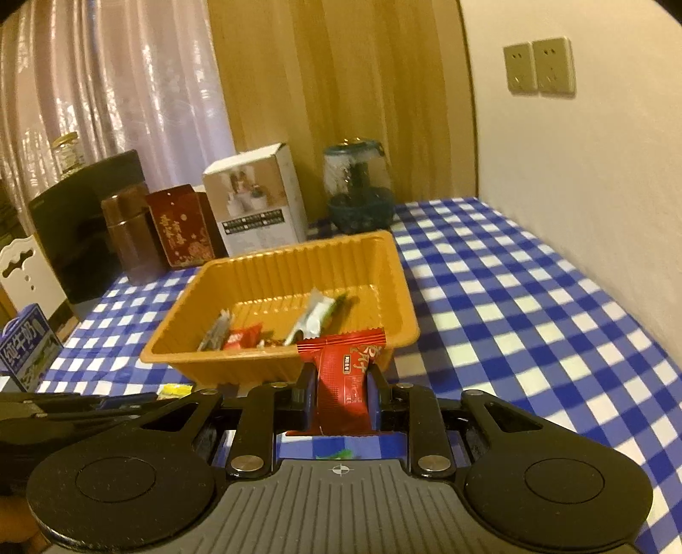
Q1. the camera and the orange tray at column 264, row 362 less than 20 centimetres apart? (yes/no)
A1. no

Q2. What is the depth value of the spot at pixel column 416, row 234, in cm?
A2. 55.3 centimetres.

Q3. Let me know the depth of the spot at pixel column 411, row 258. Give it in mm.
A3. The spot at pixel column 411, row 258 sits about 481 millimetres away.

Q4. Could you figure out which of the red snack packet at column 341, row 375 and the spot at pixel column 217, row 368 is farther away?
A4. The spot at pixel column 217, row 368 is farther.

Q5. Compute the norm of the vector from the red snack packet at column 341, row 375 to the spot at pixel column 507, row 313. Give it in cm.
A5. It comes to 28.3 centimetres.

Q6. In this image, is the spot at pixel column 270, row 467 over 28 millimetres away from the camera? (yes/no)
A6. yes

